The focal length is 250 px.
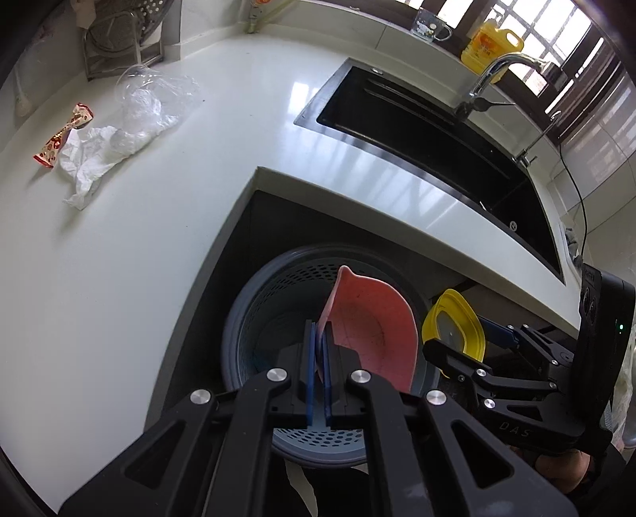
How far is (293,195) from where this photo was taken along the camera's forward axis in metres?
0.256

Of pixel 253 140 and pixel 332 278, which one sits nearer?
pixel 253 140

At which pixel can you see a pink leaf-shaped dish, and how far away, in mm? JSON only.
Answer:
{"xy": [369, 330], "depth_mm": 140}

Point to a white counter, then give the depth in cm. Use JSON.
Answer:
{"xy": [119, 259], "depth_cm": 15.6}

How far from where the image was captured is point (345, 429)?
2.57 inches

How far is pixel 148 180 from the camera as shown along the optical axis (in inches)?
7.54

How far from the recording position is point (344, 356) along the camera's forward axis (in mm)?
94

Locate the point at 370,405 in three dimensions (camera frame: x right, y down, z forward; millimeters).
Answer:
(16, 42, 64)

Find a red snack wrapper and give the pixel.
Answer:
(64, 135)

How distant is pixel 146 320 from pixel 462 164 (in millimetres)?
801

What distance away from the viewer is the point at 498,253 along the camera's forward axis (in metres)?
0.287

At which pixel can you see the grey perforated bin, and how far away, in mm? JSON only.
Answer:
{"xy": [247, 318], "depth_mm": 249}

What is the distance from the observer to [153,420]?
0.420ft

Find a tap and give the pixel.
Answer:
[489, 75]

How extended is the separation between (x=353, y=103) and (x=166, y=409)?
0.719 m

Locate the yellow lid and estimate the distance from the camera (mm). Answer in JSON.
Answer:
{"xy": [453, 330], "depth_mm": 193}

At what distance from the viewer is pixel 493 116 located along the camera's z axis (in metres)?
0.501

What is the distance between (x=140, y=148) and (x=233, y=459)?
298 mm

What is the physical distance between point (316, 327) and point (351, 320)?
0.101ft

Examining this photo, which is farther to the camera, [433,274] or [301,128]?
[433,274]

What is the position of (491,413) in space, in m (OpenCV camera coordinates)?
(0.090, 0.076, 0.084)

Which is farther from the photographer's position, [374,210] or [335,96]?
[335,96]

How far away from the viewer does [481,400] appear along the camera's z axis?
0.310ft
